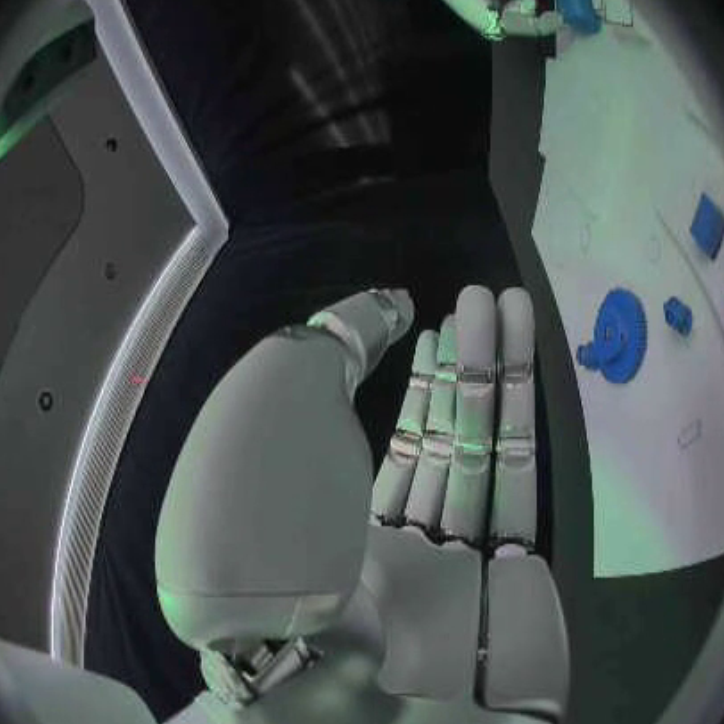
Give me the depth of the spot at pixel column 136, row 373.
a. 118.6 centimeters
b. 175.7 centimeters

a

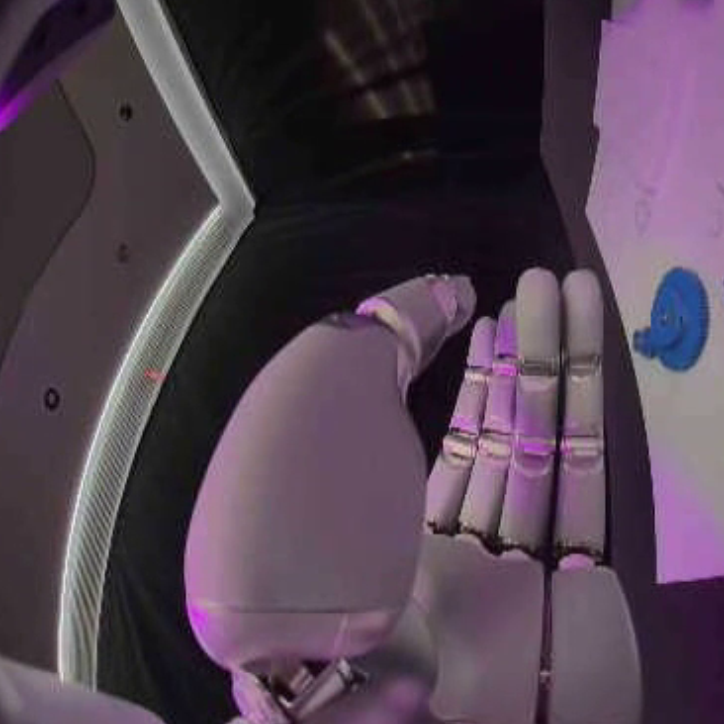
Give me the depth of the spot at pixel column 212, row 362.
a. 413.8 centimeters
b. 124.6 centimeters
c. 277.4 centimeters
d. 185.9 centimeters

b

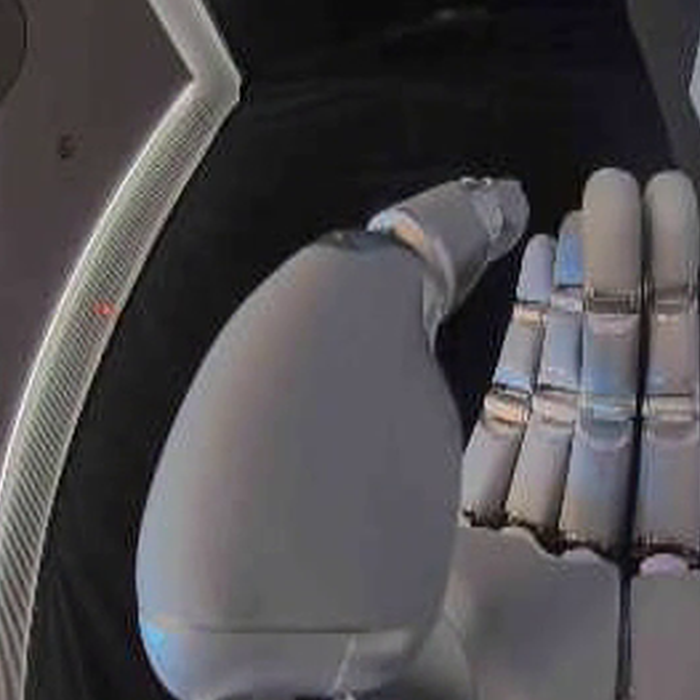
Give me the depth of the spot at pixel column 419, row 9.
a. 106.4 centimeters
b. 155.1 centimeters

a

